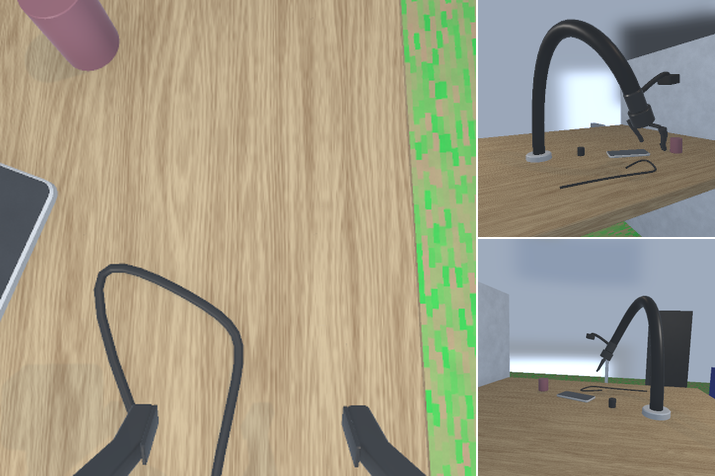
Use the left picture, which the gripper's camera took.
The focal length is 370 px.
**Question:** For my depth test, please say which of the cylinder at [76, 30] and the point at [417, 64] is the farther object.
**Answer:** The point at [417, 64] lies farther out.

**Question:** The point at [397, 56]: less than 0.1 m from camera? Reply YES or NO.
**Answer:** NO.

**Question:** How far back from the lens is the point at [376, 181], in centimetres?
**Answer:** The camera is 24.3 cm from the point at [376, 181].

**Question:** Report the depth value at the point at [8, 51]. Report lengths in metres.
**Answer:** 0.291 m, roughly.

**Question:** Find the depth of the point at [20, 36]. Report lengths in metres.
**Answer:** Estimated at 0.292 m.

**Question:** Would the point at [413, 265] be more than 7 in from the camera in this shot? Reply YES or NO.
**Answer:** YES.

